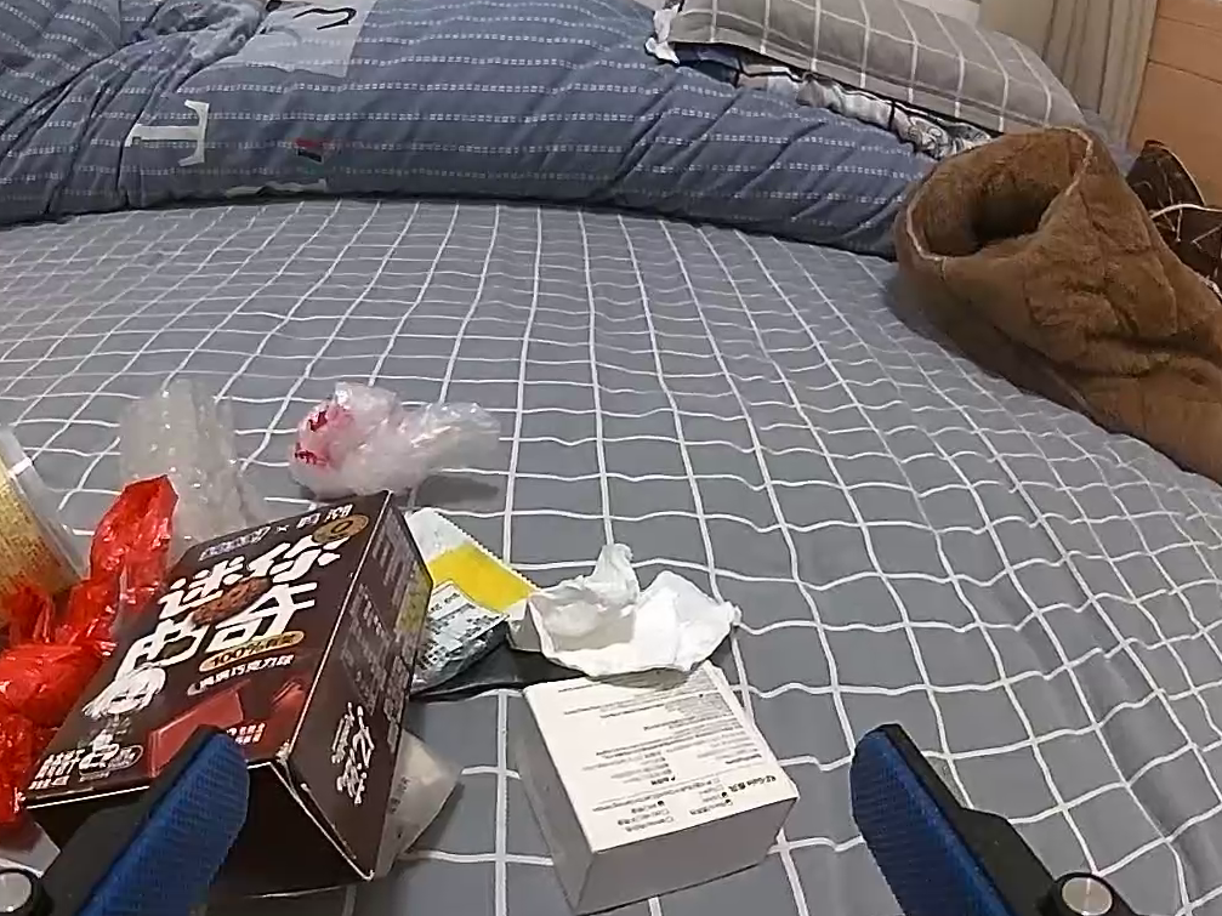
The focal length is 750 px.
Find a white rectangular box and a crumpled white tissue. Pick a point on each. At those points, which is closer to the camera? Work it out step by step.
White rectangular box: pixel (660, 784), depth ≈ 21.4 cm
Crumpled white tissue: pixel (624, 614), depth ≈ 26.3 cm
Comparison: 21.4 < 26.3
Answer: white rectangular box
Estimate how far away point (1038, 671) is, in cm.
31.3
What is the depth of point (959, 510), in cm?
41.1
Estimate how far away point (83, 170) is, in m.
0.770
